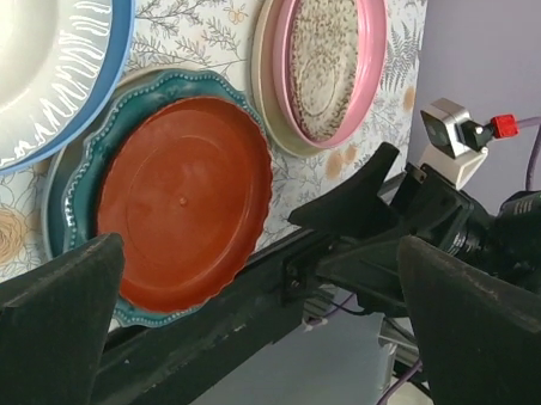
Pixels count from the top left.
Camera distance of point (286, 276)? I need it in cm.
57.6 centimeters

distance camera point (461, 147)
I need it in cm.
38.5 centimeters

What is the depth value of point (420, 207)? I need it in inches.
15.6 inches

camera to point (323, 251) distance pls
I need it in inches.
24.3 inches

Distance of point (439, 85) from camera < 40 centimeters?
no

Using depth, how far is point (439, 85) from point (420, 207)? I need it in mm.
435 millimeters

